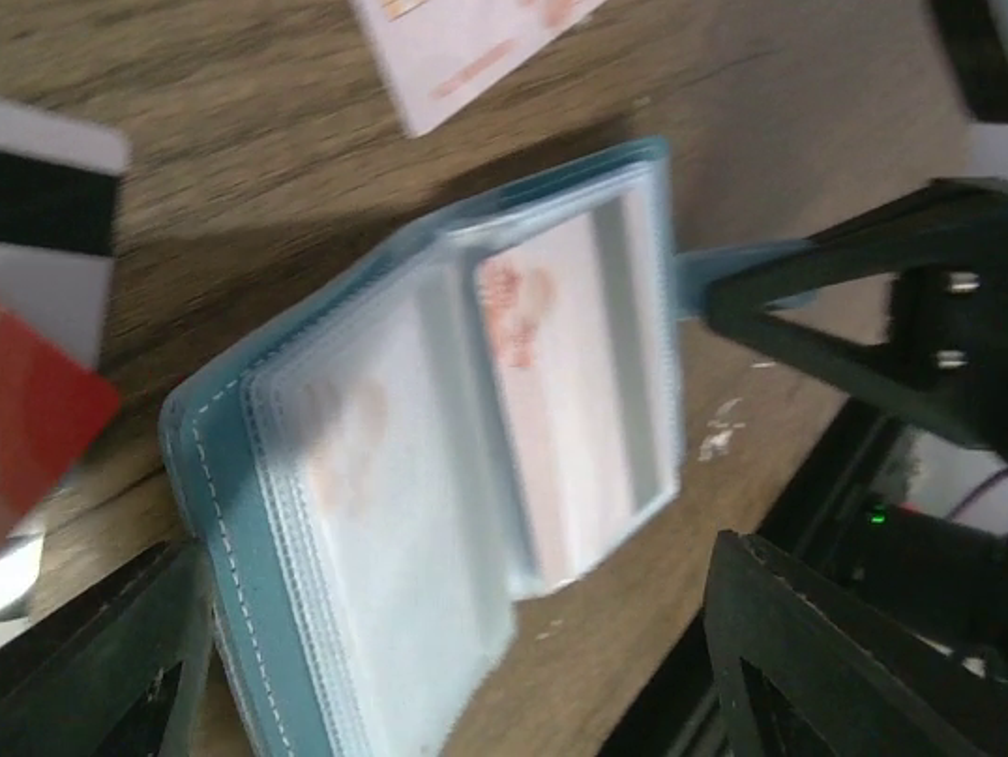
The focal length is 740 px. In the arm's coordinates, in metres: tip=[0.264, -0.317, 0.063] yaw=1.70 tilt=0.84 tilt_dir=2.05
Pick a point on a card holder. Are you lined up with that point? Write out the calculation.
Card holder: at (355, 456)
Spot straight below the gripper: (303, 503)
Error right in the picture ≈ 0.011 m
Error up in the picture ≈ 0.006 m
Picture right, in the arm's axes = (cos(yaw), sin(yaw)) = (cos(1.70), sin(1.70)) = (-0.129, 0.992)
Picture up, in the arm's axes = (-sin(yaw), cos(yaw)) = (-0.992, -0.129)
Move = error right × picture right + error up × picture up = 0.011 × (-0.129, 0.992) + 0.006 × (-0.992, -0.129) = (-0.007, 0.010) m
Goal = tip + move = (0.264, -0.317) + (-0.007, 0.010) = (0.257, -0.307) m
Length of the move = √((-0.007)² + 0.010²) = 0.012 m
Lined up (within 0.02 m)? 0.012 < 0.02, so yes
